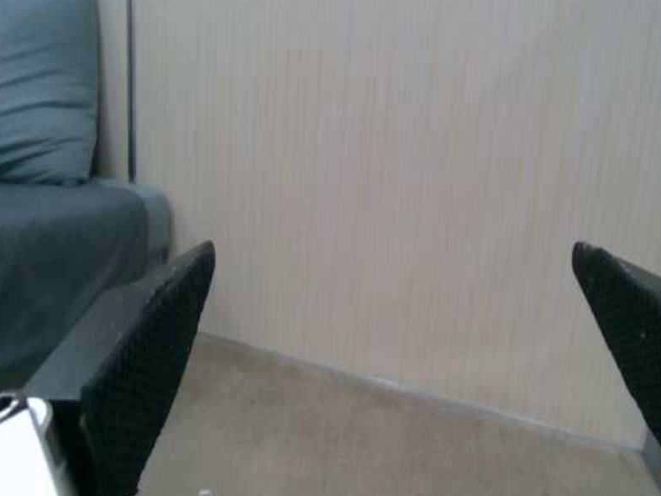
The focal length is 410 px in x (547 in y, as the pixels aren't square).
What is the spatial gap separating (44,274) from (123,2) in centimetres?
57.8

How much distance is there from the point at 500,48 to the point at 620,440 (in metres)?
0.706

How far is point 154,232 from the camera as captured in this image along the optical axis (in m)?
1.072

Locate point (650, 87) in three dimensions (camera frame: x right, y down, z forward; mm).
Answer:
(612, -231, 732)

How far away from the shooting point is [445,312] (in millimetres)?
954

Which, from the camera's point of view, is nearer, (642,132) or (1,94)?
(642,132)

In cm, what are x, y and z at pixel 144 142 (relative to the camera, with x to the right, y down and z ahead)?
(-49.8, -21.2, 113.0)

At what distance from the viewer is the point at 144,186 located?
3.679ft

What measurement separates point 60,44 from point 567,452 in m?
1.374

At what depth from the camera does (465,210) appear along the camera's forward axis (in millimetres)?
896

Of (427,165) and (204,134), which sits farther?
(204,134)

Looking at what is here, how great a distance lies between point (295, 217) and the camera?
1034mm

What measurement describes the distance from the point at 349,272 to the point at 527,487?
0.513 m

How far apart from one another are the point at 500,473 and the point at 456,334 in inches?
9.88

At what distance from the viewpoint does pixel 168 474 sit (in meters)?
0.725

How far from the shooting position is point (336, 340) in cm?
106.2

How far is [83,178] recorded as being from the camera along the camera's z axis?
1026 millimetres

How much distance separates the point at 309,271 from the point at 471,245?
0.402 m

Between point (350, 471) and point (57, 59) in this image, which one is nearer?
point (350, 471)

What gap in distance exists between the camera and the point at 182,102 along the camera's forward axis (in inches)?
42.22

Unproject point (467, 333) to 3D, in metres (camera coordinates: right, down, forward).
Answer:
(0.324, 0.151, 0.946)
